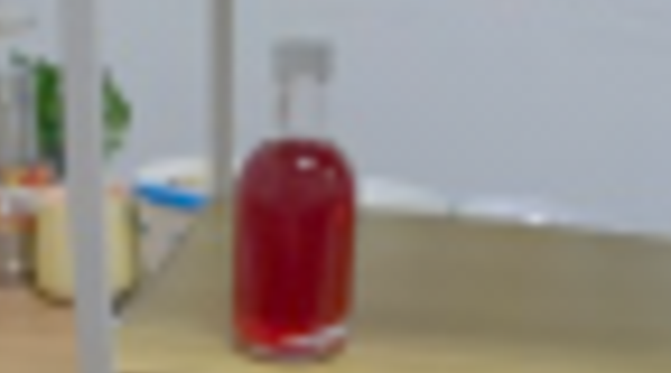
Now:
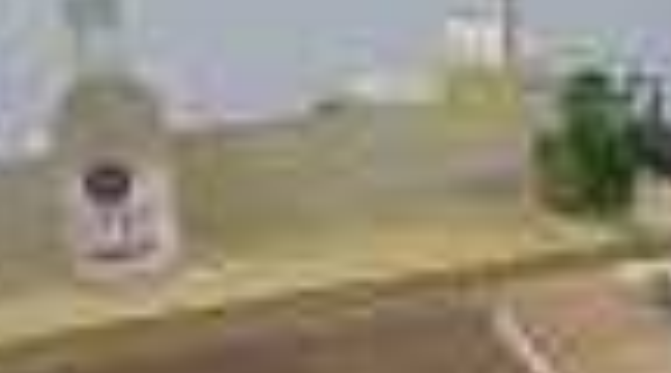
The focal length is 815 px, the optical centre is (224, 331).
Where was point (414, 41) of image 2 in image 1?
out of view
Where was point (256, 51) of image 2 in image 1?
[581, 156]
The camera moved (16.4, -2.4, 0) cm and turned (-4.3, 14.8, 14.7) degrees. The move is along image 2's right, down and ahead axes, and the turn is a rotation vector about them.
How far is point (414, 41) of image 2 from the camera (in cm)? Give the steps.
Match in image 1: out of view, so can't triangulate
Estimated depth: about 207.2 cm
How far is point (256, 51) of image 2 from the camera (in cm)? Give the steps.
Match in image 1: (581, 156)
Lens distortion: too large to triangulate
Estimated depth: about 202.8 cm
